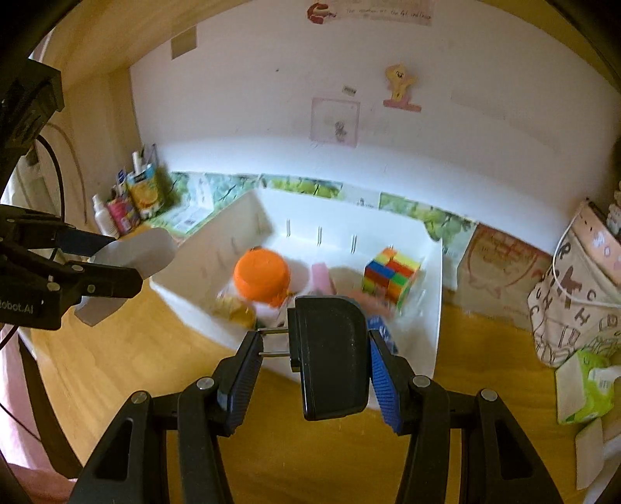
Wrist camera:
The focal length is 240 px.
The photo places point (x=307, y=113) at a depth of 30 centimeters.
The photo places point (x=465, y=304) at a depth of 31 centimeters.
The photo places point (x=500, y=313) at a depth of 29 centimeters.
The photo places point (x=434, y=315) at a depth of 21 centimeters.
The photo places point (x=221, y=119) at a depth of 35 centimeters.
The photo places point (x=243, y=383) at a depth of 8 centimeters.
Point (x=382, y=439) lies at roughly 19 centimeters from the camera.
